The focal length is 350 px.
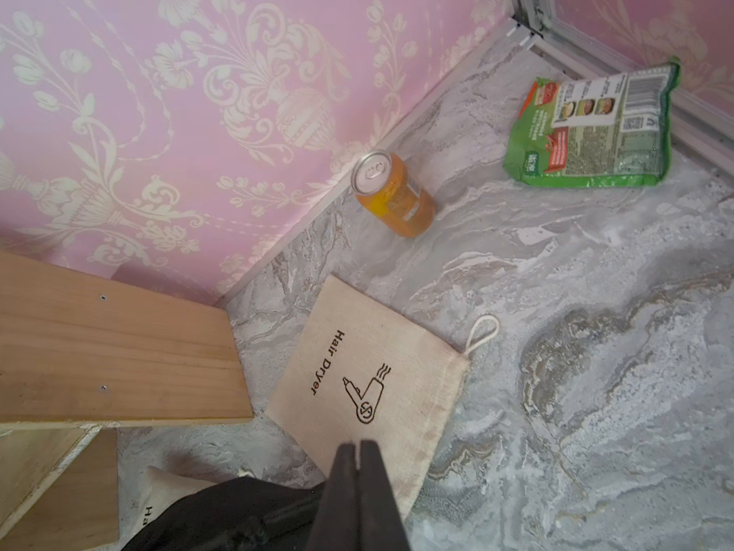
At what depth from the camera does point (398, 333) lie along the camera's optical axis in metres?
0.44

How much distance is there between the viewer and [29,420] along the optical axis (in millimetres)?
319

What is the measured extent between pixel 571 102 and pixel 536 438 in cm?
32.4

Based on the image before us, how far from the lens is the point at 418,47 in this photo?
1.584 feet

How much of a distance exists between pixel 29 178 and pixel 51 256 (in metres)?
0.13

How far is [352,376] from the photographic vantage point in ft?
1.52

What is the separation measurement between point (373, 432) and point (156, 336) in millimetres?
327

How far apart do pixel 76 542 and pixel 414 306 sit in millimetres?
691

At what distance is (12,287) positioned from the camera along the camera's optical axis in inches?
14.76

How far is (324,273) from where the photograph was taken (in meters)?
0.54

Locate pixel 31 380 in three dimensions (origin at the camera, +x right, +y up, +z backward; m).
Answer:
(-0.336, -0.097, -0.339)

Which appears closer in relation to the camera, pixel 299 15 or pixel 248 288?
pixel 299 15

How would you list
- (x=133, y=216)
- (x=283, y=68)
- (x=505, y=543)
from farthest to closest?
(x=133, y=216) > (x=283, y=68) > (x=505, y=543)

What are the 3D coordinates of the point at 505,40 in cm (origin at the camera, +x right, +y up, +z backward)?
(18.7, 29.7, -47.3)

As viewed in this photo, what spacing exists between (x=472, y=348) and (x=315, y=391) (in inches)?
8.90

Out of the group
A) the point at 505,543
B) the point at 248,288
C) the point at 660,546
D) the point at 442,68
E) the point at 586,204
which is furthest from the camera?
the point at 248,288

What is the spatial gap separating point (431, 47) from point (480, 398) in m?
0.44

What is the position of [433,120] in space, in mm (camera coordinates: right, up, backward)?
(95, 209, -504)

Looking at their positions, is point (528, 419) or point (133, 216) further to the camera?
point (133, 216)

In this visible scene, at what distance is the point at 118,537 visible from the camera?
0.64 m

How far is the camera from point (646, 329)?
31.8 cm

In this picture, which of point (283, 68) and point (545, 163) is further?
point (283, 68)

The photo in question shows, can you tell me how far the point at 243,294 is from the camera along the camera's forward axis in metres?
0.63
